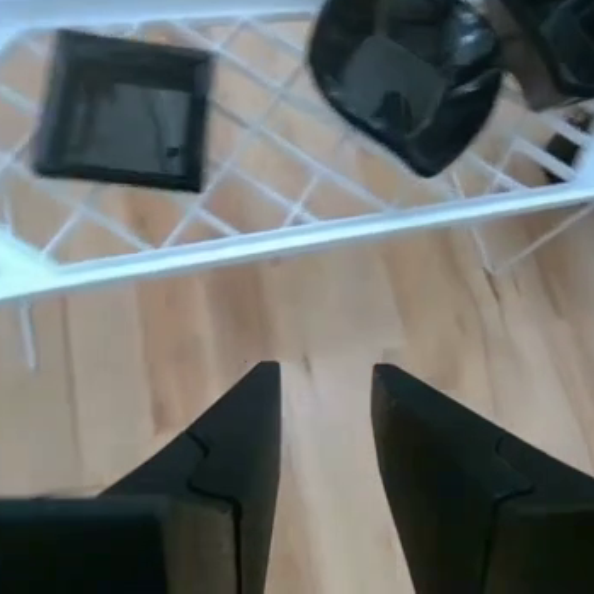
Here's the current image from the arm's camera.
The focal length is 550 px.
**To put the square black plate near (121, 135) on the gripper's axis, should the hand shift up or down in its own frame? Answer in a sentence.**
In the gripper's own frame, pointing straight at the square black plate near (121, 135) requires the gripper to move up.

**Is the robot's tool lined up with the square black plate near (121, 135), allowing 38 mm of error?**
Nope

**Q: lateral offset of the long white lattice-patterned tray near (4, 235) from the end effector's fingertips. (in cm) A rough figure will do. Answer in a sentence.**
The lateral shift required before the jaws line up with the long white lattice-patterned tray near (4, 235) is 11 cm left.

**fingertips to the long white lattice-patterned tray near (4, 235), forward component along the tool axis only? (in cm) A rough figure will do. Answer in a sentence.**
The forward offset of the long white lattice-patterned tray near (4, 235) from the gripper's fingertips along the gripper's pointing direction is 10 cm.

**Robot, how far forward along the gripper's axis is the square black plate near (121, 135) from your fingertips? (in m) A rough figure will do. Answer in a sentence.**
The gripper's remaining advance to be level with the square black plate near (121, 135) is 0.12 m.

